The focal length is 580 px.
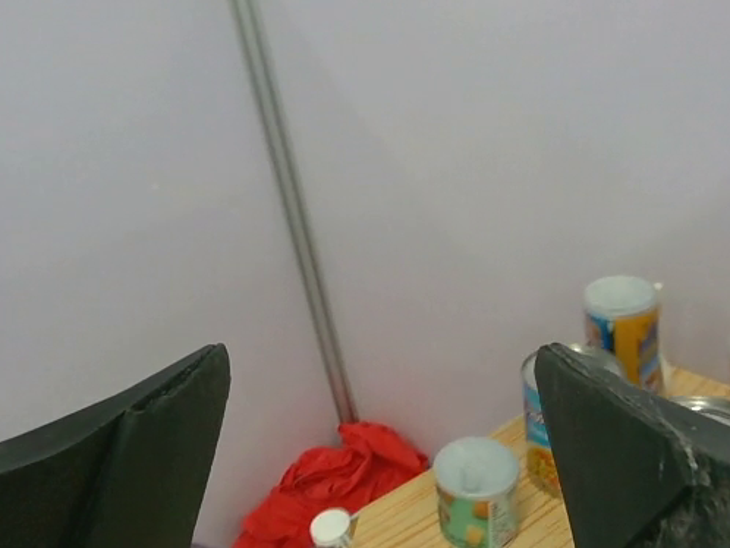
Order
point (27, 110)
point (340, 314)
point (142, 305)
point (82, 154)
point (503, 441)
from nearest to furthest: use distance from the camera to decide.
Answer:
1. point (503, 441)
2. point (27, 110)
3. point (82, 154)
4. point (142, 305)
5. point (340, 314)

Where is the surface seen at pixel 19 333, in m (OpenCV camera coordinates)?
(-0.408, 0.070, 0.687)

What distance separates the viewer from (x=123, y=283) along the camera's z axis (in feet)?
2.542

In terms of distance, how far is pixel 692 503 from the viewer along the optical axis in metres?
0.074

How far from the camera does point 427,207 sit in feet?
2.655

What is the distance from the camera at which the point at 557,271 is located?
0.713 meters

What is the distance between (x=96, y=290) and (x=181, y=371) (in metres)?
0.697

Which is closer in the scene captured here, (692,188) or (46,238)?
(692,188)

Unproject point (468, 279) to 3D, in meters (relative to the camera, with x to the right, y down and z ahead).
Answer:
(0.147, 0.007, 0.809)

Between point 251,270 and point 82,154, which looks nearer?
point 82,154

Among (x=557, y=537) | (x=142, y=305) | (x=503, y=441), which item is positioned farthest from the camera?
(x=142, y=305)

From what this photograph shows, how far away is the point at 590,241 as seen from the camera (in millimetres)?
671

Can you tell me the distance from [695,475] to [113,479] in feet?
0.274

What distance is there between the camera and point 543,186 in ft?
2.249

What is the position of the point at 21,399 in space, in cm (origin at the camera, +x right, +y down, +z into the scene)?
(-41.1, 15.0, 69.3)

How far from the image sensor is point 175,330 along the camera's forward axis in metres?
0.835

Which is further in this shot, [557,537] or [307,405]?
[307,405]

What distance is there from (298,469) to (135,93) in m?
0.661

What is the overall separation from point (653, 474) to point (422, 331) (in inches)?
32.48

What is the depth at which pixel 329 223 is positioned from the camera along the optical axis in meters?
0.953

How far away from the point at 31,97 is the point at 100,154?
96 mm

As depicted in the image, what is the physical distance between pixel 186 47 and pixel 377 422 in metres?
0.709

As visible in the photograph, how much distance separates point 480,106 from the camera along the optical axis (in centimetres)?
70.2
